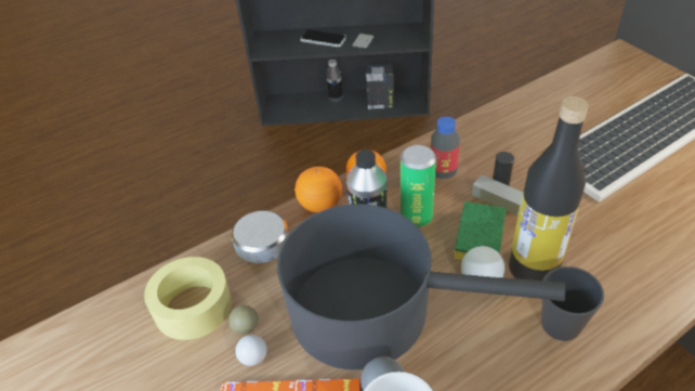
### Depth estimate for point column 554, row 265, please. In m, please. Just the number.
0.844

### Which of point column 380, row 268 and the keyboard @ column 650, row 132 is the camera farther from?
keyboard @ column 650, row 132

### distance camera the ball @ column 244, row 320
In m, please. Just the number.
0.825

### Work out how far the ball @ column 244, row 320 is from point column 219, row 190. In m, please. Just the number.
1.362

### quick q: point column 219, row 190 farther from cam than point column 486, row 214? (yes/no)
Yes

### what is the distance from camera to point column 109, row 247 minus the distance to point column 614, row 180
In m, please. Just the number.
0.980

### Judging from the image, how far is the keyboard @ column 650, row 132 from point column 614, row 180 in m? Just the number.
0.162

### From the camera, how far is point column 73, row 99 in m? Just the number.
2.580

